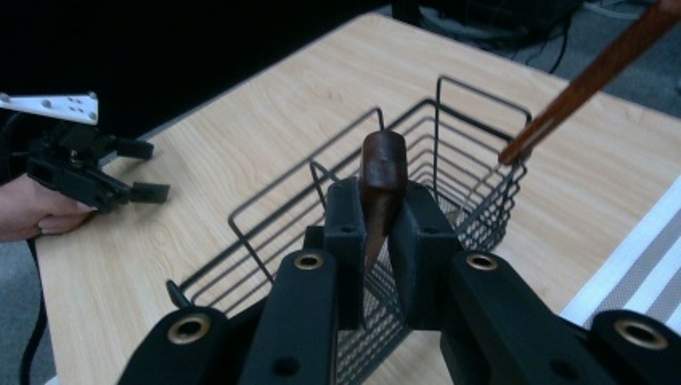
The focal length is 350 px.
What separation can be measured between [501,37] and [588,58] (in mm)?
341

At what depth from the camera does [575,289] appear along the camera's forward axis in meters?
0.268

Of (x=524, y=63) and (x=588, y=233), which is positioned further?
(x=524, y=63)

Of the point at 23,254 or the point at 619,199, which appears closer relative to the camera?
the point at 619,199

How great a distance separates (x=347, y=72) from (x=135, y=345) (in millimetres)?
422

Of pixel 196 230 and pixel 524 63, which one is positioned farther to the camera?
pixel 524 63

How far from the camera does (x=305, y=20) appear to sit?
142.0cm

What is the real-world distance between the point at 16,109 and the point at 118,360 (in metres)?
0.245

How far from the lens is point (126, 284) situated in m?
0.351

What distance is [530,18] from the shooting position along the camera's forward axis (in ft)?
4.614

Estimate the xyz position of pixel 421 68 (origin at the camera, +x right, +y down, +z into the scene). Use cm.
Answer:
(11.4, -17.4, 48.8)

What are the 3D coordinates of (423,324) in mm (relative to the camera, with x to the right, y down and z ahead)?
(20, 31, 82)

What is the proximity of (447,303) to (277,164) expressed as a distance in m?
0.363

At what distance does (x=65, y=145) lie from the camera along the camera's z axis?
0.350 m

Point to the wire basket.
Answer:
[450, 161]

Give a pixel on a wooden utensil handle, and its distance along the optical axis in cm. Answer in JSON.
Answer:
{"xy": [381, 182], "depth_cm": 8.9}

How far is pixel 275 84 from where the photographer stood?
0.533 meters

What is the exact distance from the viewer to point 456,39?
1.559 m

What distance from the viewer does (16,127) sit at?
1.124 feet
